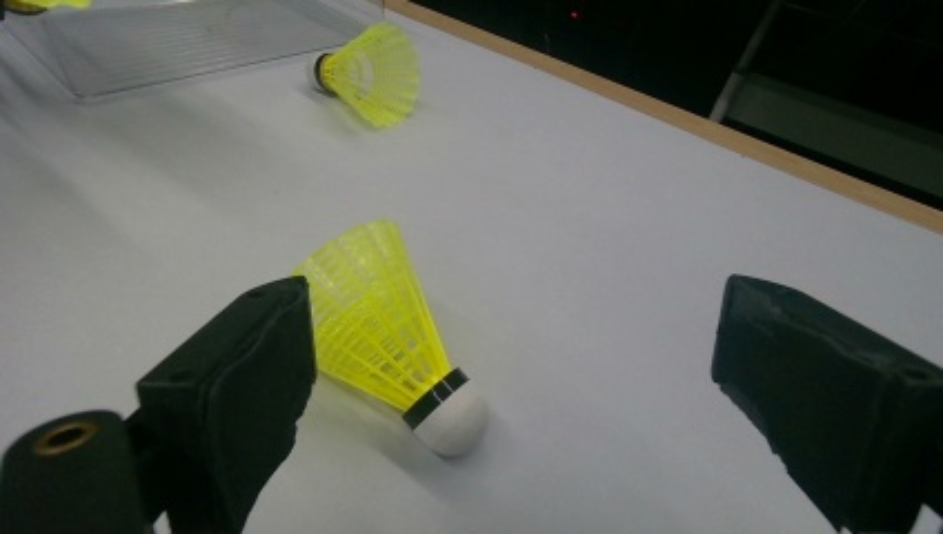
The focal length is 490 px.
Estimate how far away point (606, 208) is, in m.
0.30
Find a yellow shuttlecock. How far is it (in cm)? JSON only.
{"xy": [368, 72], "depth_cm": 33.4}
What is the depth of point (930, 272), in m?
0.30
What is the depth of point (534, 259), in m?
0.26
